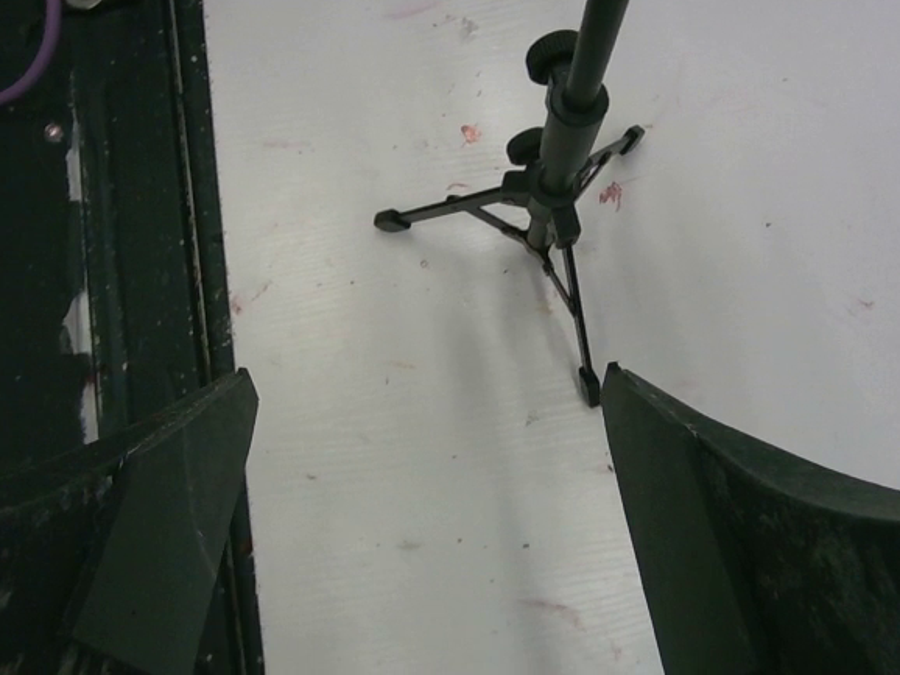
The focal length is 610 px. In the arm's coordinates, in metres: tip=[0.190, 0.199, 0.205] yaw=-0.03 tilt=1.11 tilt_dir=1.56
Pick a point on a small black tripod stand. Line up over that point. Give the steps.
Small black tripod stand: at (544, 184)
Going straight down, the gripper lands at: (454, 422)
Error right in the image ≈ 0.041 m
Error up in the image ≈ 0.089 m
Image right, in the arm's axes = (cos(yaw), sin(yaw)) = (cos(-0.03), sin(-0.03)) = (1.000, -0.030)
Image up, in the arm's axes = (-sin(yaw), cos(yaw)) = (0.030, 1.000)
Move = error right × image right + error up × image up = 0.041 × (1.000, -0.030) + 0.089 × (0.030, 1.000) = (0.044, 0.088) m
New position = tip + move = (0.190, 0.199) + (0.044, 0.088) = (0.234, 0.287) m
Distance to move = √(0.044² + 0.088²) = 0.098 m
Lined up before moving (within 0.02 m)? 0.098 ≥ 0.02, so no
